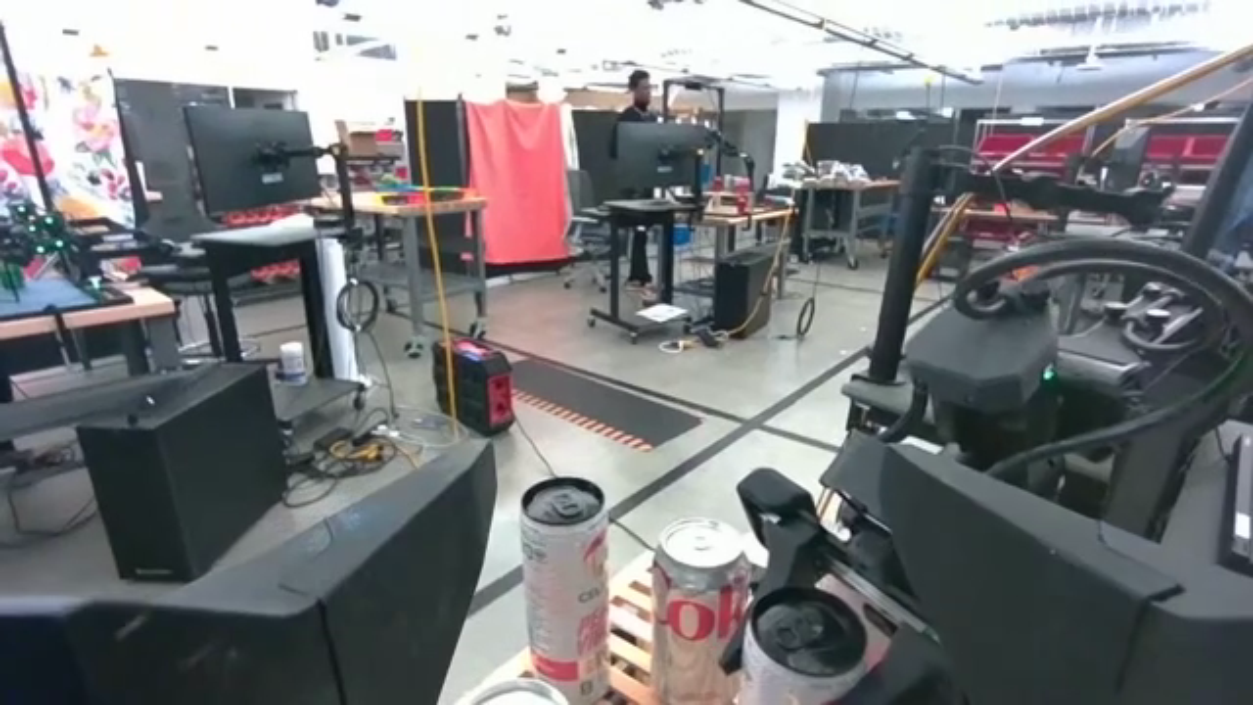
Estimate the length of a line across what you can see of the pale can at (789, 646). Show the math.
Real size ≈ 5.6 cm
Opposite edges: (744, 646), (866, 646)
Size in the image = 866 - 744 = 122 px
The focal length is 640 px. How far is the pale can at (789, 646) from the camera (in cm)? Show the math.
Depth = focal length · real size / size in the image = 640 · 5.6 / 122 = 29.4 cm
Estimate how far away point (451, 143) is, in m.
5.076
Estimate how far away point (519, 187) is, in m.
5.711
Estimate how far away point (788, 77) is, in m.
5.893
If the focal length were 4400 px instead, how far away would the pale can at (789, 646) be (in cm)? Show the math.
Depth = focal length · real size / size in the image = 4400 · 5.6 / 122 = 202.0 cm
